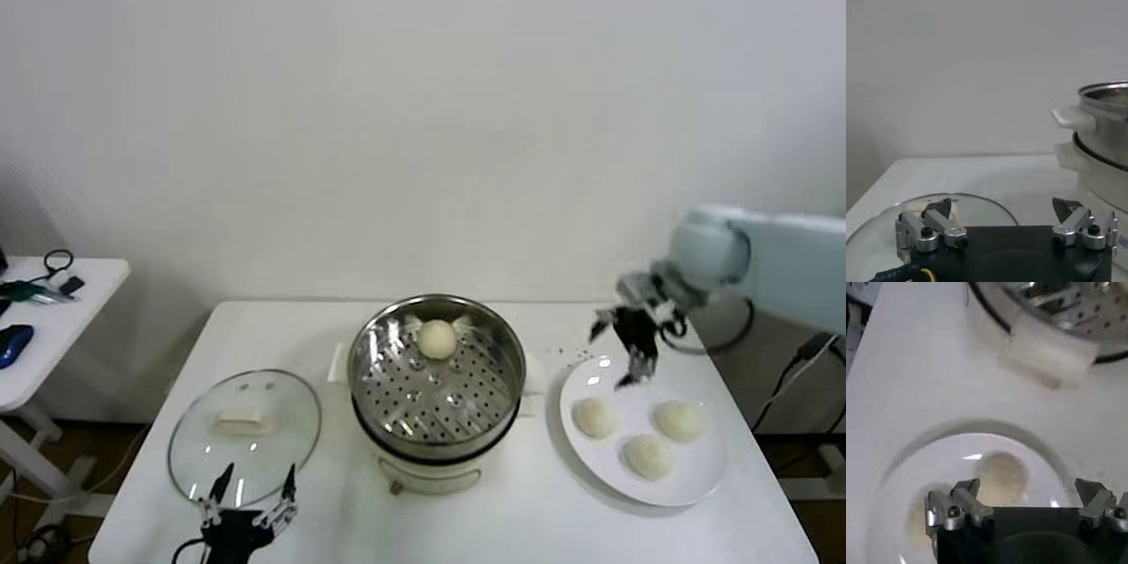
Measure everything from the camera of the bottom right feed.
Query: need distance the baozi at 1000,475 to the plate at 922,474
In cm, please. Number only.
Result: 11.3
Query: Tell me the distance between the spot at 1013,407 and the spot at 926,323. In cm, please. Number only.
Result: 19.1
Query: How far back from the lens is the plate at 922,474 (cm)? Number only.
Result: 37.6
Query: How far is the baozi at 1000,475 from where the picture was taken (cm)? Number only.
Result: 38.6
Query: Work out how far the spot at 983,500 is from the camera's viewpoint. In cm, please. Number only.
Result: 38.5
